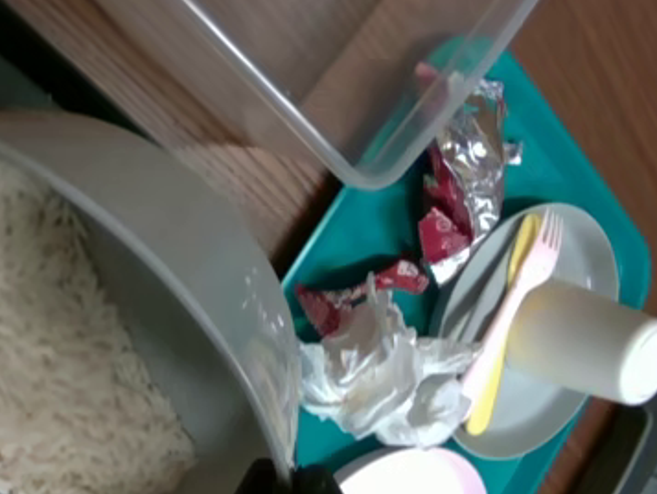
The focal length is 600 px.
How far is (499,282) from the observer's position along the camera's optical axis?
0.41 m

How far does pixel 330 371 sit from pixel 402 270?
0.249 ft

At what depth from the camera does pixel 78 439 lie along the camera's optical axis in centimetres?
14.0

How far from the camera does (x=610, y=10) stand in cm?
44.1

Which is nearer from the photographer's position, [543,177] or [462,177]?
[462,177]

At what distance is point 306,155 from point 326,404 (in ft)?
0.45

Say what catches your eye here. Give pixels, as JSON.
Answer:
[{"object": "white bowl", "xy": [142, 218]}]

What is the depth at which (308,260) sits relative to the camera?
0.34m

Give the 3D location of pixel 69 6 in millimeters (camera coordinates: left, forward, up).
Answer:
(112, 254, 103)

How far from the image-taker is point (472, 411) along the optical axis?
414 mm

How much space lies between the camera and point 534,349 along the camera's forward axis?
416 millimetres

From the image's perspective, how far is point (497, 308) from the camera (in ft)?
1.36

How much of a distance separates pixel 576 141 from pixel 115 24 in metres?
0.33

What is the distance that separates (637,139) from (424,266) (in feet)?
0.78

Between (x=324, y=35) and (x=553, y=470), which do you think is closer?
(x=324, y=35)

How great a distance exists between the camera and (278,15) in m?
0.31

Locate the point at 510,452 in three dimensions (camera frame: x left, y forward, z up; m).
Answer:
(-0.133, 0.440, -0.151)
